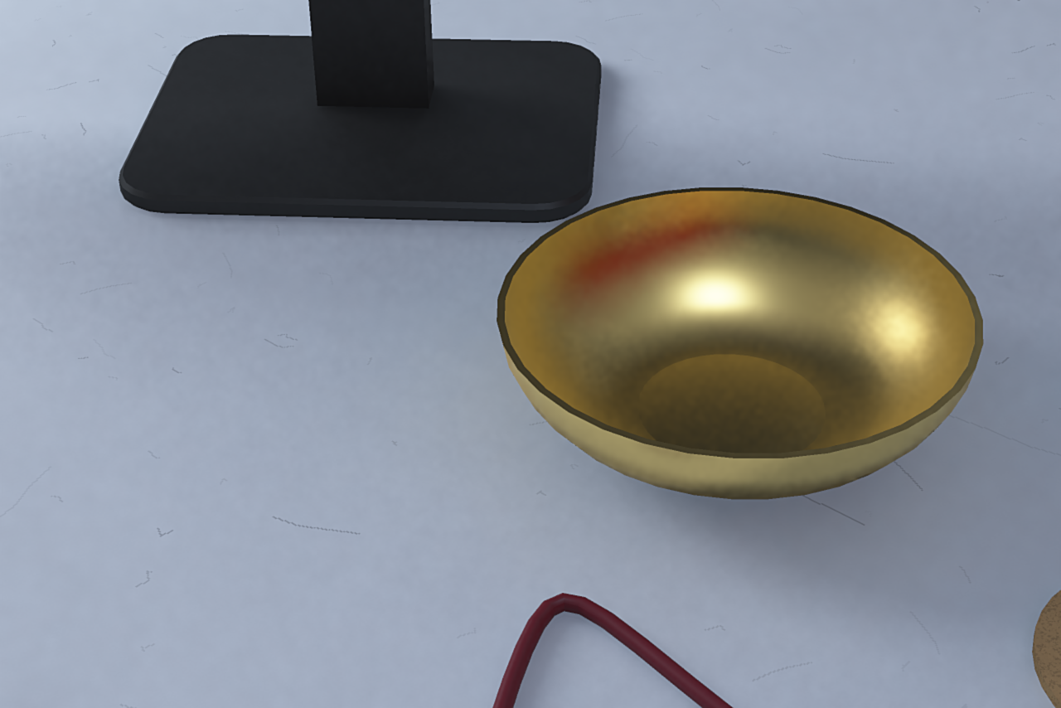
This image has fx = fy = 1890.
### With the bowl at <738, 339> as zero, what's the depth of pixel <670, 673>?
-15.5 centimetres

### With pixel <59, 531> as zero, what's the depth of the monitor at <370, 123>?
22.9 centimetres

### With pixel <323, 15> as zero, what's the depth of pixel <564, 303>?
-14.4 centimetres

